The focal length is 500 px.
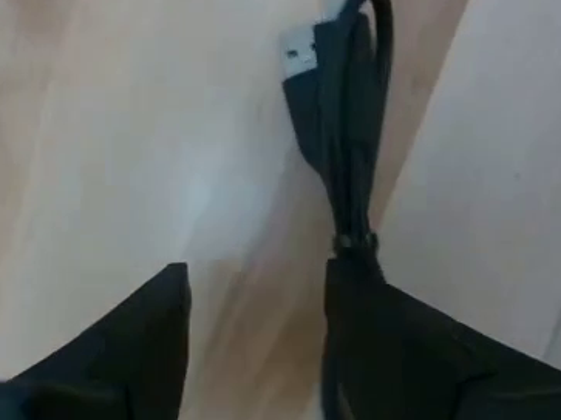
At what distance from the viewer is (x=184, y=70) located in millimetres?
126

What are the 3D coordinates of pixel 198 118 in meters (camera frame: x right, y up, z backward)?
(-0.021, 0.023, -0.125)

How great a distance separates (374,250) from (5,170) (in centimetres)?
9.7

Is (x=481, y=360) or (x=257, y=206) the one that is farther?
(x=257, y=206)

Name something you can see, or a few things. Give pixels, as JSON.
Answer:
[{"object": "black cable", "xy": [343, 145]}]

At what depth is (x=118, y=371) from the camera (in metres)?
0.06

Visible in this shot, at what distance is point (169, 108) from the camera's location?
0.412 feet

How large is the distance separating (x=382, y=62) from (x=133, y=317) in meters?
0.08

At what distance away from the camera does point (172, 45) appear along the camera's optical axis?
127mm

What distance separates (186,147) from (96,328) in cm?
6.3

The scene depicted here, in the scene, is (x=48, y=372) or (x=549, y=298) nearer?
(x=48, y=372)

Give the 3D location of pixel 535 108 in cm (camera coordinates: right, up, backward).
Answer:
(5.7, 2.3, -12.2)

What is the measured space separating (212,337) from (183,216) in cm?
3.0

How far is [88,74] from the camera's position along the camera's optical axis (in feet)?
0.42

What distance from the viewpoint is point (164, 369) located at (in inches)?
2.97

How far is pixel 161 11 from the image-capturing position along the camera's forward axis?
0.13m

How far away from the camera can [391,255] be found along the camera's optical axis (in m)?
0.12
